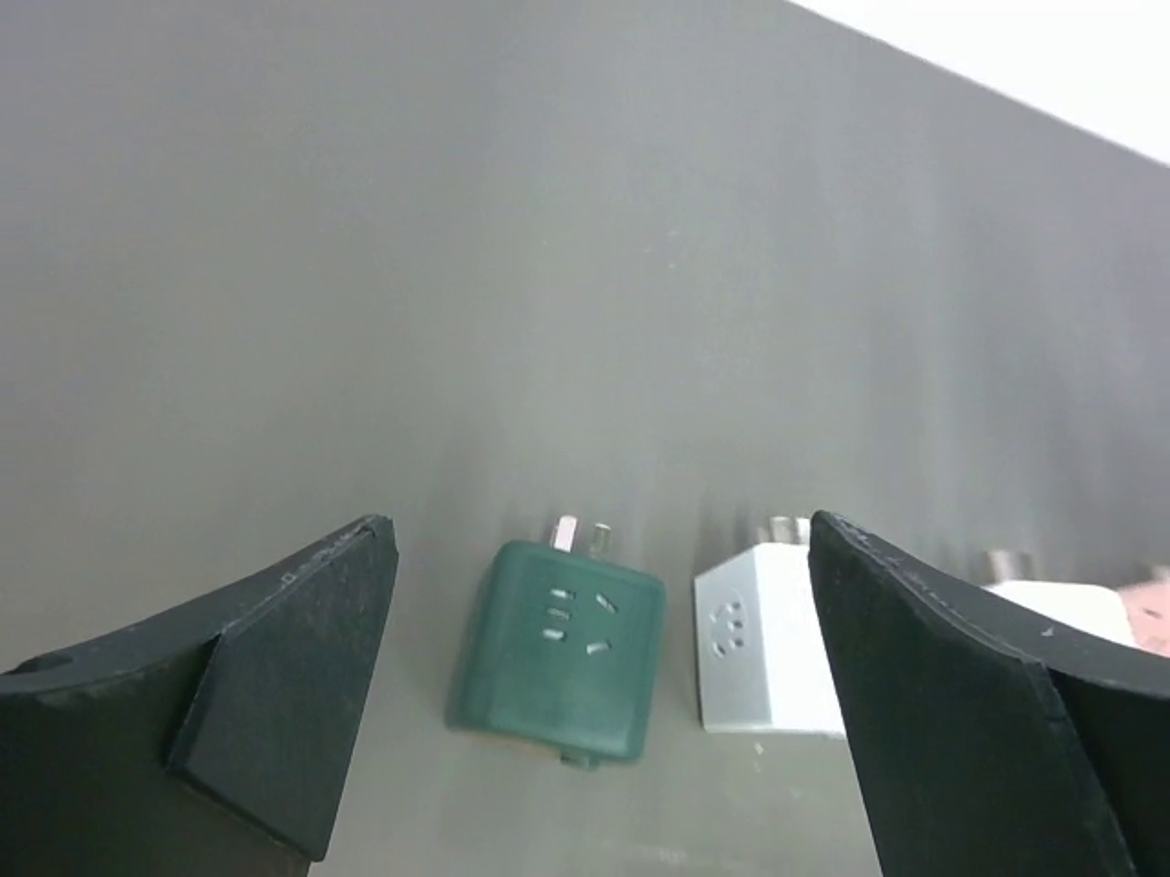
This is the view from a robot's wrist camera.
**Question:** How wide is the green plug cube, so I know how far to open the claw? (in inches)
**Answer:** 2.3

